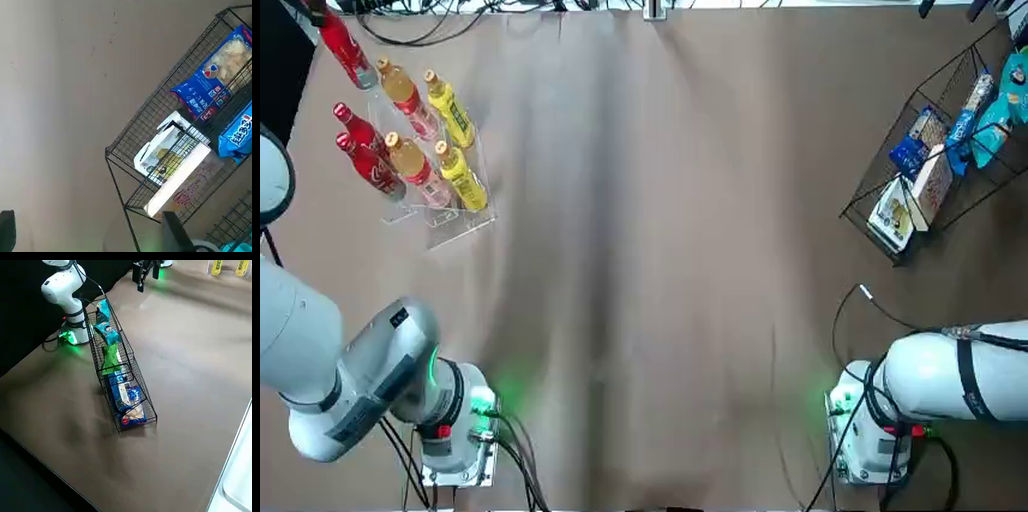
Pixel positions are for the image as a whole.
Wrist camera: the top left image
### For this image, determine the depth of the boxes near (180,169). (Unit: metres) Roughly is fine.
Approximately 0.42 metres.

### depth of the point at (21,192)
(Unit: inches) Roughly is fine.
Depth: 25 inches.

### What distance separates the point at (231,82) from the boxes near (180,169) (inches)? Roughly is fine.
I'd say 10 inches.

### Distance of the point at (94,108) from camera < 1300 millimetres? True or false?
True.

